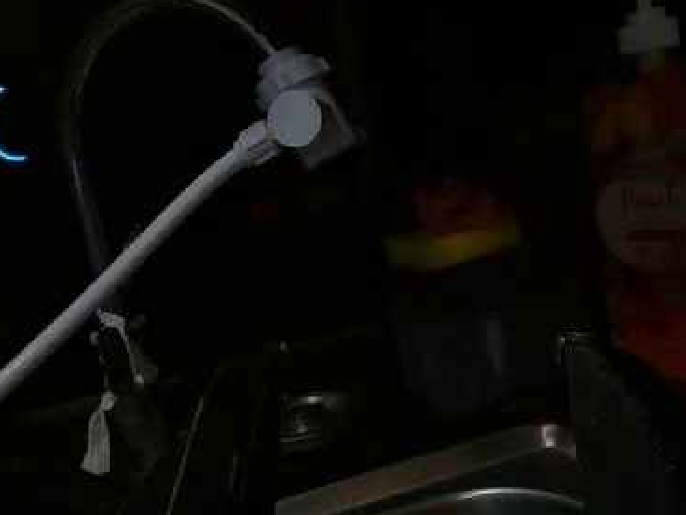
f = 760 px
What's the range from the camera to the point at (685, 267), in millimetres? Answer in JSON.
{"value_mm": 445}
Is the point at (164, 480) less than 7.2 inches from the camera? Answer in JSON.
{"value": true}
